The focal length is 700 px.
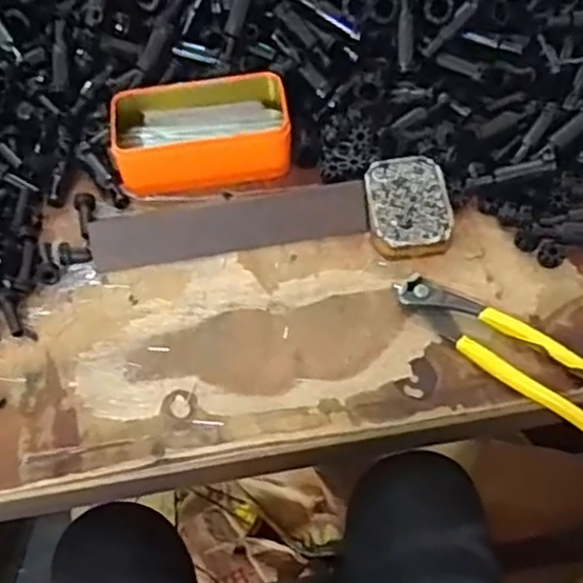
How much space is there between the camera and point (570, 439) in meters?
1.171

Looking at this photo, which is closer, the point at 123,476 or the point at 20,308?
the point at 123,476

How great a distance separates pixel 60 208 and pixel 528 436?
91.9 centimetres

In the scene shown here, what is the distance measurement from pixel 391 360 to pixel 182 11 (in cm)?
36.7

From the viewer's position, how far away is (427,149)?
1.942ft

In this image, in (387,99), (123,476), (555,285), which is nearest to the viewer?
(123,476)

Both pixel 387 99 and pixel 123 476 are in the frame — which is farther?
pixel 387 99

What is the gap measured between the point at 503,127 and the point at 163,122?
0.284 metres

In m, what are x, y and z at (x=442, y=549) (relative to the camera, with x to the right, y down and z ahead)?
(0.105, 0.180, 0.471)

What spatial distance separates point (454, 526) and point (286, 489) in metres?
0.668

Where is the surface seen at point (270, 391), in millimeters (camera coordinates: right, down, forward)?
(-15, 74, 498)

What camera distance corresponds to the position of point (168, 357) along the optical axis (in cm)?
52.1

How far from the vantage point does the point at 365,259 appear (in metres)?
0.560

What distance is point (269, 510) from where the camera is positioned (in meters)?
1.125

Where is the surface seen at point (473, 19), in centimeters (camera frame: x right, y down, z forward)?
(15.4, -22.6, 64.1)

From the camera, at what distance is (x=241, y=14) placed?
62.8 cm

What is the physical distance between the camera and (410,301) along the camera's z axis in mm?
527

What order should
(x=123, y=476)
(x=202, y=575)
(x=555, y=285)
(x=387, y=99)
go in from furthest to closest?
(x=202, y=575)
(x=387, y=99)
(x=555, y=285)
(x=123, y=476)

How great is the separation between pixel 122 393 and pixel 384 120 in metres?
0.317

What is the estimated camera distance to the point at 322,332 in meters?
0.527

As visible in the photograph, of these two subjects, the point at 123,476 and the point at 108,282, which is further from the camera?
the point at 108,282

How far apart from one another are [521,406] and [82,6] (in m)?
0.505

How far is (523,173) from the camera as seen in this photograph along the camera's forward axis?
56.2 cm
